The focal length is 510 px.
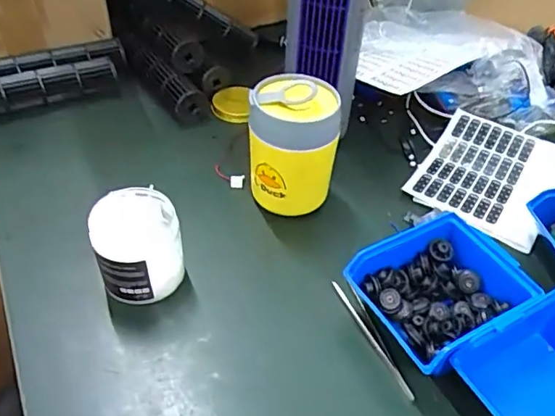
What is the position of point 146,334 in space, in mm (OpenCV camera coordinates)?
(-117, 114, 471)

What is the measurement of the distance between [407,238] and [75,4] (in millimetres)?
611

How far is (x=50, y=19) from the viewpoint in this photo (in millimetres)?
796

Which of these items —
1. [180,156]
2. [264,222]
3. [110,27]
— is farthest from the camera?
[110,27]

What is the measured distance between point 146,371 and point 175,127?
36.5cm

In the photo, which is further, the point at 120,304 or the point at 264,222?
the point at 264,222

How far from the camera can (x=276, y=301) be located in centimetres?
49.7

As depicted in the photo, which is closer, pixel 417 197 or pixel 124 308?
pixel 124 308

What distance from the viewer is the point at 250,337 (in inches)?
18.24

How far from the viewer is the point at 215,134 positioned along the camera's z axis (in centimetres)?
69.2

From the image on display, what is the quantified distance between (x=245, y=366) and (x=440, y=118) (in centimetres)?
45.7

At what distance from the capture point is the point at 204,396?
42.6cm

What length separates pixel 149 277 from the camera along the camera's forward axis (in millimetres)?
460

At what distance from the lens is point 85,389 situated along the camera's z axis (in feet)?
1.428

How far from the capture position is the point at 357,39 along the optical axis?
1.954ft

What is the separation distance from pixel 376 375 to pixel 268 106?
0.276 metres

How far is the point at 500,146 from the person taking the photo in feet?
2.196

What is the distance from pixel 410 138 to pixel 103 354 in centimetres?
46.6

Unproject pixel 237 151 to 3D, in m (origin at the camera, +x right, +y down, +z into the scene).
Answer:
(-0.049, -0.070, 0.643)

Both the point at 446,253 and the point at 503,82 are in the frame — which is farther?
the point at 503,82

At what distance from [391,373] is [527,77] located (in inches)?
17.67

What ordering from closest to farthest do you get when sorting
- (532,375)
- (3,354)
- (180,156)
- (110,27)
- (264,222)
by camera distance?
(532,375), (264,222), (180,156), (110,27), (3,354)

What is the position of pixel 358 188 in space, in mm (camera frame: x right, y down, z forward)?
(96, -23, 606)
